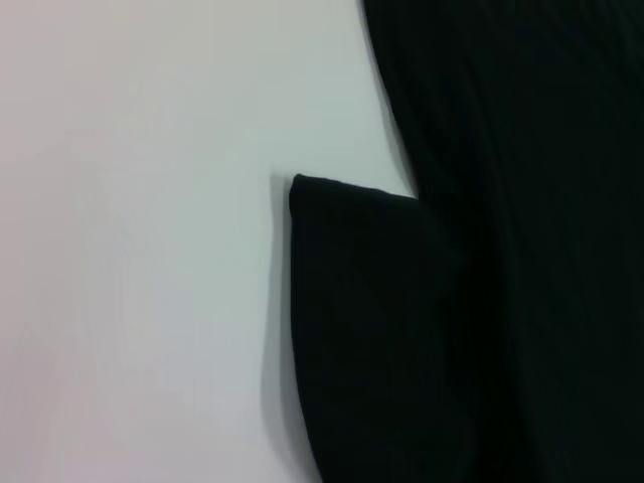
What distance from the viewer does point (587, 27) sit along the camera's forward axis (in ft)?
1.62

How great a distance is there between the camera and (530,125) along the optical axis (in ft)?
1.23

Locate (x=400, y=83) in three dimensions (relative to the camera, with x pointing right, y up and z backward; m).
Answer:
(0.046, 0.086, -0.327)

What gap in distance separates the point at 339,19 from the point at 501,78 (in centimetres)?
11.6

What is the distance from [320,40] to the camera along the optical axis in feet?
1.01

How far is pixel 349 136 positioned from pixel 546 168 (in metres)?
0.14

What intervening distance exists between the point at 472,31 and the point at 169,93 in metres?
0.23

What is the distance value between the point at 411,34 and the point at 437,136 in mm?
71

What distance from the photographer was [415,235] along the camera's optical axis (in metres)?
0.27

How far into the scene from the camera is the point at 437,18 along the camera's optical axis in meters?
0.37

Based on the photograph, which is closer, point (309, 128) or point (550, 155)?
point (309, 128)

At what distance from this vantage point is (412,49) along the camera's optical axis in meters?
0.34

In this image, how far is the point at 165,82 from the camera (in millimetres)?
241

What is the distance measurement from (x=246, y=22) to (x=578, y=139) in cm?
23.4

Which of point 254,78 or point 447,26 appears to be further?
point 447,26

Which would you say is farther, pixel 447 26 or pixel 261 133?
pixel 447 26

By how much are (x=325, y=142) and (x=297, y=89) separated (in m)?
0.03

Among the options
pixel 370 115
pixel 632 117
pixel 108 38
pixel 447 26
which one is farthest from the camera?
pixel 632 117

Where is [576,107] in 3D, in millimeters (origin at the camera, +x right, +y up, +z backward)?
(177, 94, -419)

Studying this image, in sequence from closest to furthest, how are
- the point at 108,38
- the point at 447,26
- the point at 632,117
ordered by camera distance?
1. the point at 108,38
2. the point at 447,26
3. the point at 632,117

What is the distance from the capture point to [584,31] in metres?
0.48

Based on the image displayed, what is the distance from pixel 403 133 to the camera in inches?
12.17

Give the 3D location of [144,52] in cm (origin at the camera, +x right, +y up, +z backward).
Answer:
(-6.7, 7.6, -24.2)
